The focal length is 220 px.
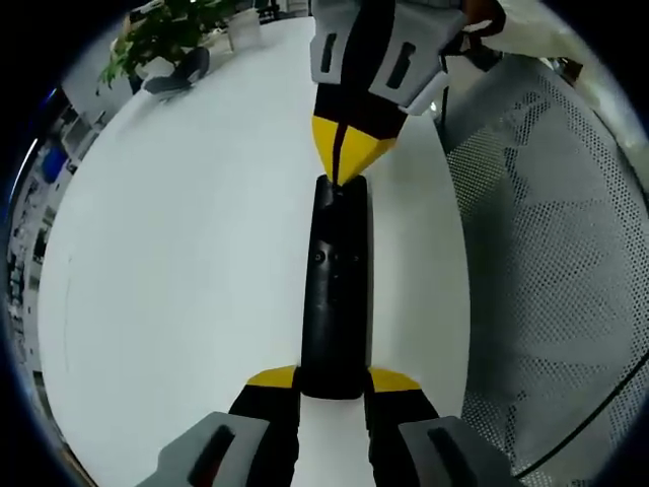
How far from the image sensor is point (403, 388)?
0.08 m

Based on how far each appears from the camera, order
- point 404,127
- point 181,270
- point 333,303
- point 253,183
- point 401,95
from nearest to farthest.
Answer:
point 401,95
point 333,303
point 181,270
point 253,183
point 404,127

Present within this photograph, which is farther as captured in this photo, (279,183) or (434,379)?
(279,183)

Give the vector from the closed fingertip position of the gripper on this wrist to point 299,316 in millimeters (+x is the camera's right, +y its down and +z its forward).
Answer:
(-21, -15, 11)

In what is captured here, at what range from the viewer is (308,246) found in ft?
0.49

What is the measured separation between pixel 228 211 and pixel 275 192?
1.68 inches

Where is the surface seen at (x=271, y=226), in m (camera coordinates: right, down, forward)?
(-0.048, -0.026, 0.155)

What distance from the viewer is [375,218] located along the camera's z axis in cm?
15.6

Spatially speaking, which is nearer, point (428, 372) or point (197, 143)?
point (428, 372)

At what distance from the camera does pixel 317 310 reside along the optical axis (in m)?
0.12

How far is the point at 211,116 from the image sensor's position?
210 mm

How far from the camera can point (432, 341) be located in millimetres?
129

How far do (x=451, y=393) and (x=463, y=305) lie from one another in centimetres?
6.6

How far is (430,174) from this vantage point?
17.1 cm

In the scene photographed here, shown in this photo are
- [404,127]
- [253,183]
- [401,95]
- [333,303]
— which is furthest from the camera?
[404,127]

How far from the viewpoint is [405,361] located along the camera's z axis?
126 millimetres

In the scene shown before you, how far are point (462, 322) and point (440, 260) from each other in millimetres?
49

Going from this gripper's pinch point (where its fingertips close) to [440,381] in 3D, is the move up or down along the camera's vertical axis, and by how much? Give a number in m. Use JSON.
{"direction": "down", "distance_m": 0.034}

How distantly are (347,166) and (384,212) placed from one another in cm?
5.1

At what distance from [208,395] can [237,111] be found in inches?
12.28

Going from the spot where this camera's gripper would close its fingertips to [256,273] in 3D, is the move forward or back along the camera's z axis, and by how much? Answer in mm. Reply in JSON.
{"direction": "forward", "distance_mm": 20}

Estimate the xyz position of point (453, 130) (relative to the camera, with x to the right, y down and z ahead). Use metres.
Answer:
(0.138, -0.154, 0.189)

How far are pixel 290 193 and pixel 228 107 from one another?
0.666 ft

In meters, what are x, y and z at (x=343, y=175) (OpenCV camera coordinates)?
(0.005, -0.056, 0.131)

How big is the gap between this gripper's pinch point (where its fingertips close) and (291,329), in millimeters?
28

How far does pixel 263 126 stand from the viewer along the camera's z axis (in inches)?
7.60
